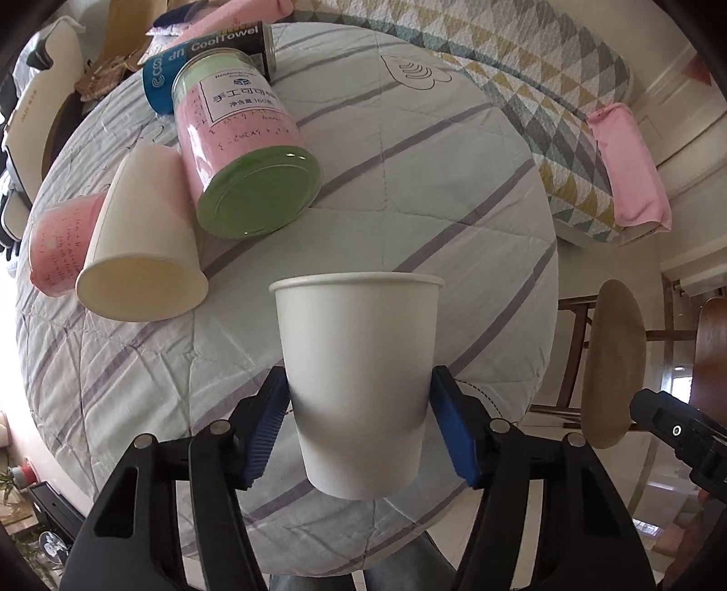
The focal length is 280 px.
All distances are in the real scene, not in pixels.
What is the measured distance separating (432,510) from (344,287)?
0.499 ft

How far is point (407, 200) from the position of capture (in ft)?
0.552

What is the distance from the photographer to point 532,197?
182mm

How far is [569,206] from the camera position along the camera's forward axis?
27.29 inches

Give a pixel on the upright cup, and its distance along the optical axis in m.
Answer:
(359,387), 0.090 m

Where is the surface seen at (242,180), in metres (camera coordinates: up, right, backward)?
(0.052, -0.050, -0.108)

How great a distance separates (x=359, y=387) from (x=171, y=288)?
0.338 ft

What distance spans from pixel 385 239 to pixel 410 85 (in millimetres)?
160

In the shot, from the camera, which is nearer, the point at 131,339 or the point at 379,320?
the point at 379,320

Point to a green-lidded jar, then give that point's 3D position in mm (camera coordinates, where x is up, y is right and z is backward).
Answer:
(241, 150), at (62, -48, -97)

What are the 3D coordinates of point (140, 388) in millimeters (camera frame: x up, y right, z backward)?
(-56, -136, -131)

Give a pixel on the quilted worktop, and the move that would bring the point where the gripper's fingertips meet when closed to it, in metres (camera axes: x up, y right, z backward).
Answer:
(409, 182), offset (0.111, 0.035, -0.040)

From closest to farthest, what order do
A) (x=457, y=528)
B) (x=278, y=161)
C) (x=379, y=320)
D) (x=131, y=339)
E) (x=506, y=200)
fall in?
1. (x=379, y=320)
2. (x=278, y=161)
3. (x=131, y=339)
4. (x=506, y=200)
5. (x=457, y=528)

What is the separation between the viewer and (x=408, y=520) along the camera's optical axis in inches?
5.13

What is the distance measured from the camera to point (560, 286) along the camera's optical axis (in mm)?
978

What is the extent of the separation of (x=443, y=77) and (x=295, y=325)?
27.0 centimetres

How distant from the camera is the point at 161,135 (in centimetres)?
16.7

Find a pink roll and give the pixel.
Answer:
(59, 255)

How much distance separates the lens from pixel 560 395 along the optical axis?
59.0 centimetres

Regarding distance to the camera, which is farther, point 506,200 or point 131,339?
point 506,200

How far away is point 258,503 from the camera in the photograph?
124 millimetres
